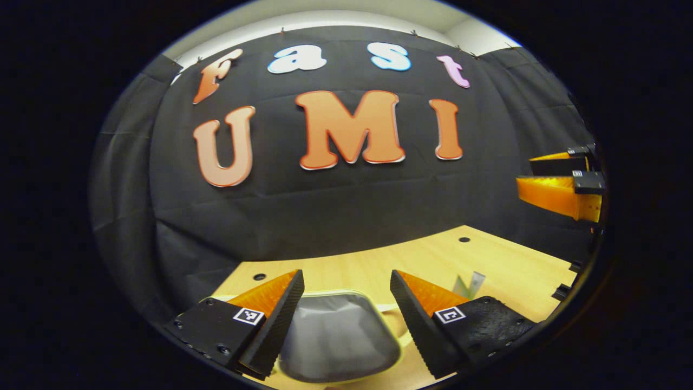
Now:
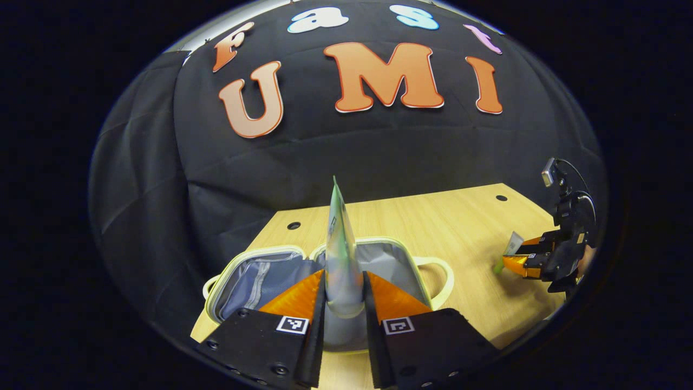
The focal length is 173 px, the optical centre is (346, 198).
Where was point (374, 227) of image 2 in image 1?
[338, 281]
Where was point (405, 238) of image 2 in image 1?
[369, 289]
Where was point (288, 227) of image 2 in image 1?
[253, 278]
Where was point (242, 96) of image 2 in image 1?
[215, 140]
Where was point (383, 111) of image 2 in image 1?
[346, 168]
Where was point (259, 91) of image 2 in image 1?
[231, 137]
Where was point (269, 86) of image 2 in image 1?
[241, 134]
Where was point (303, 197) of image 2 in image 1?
[268, 250]
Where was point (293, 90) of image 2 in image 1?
[263, 140]
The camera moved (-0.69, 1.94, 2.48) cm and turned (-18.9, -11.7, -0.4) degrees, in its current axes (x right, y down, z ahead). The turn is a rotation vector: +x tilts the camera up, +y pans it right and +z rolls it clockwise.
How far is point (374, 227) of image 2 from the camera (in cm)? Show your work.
Same point in image 1: (338, 281)
Lens distortion: too large to triangulate
Depth by eye ≈ 57.2 cm
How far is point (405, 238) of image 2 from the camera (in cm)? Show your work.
Same point in image 1: (369, 289)
Lens distortion: too large to triangulate
Depth by eye ≈ 49.2 cm
